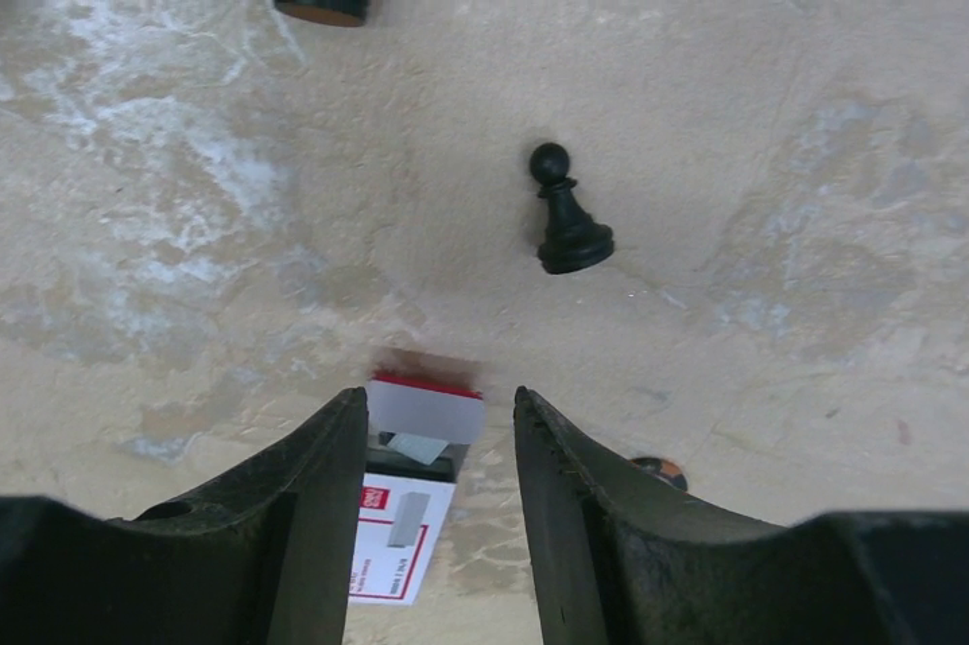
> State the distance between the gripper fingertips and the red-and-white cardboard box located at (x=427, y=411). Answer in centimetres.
3.6 centimetres in a straight line.
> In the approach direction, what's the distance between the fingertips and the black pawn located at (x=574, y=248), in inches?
Roughly 1.5 inches ahead of the tips.
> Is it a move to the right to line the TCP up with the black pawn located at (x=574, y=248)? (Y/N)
Y
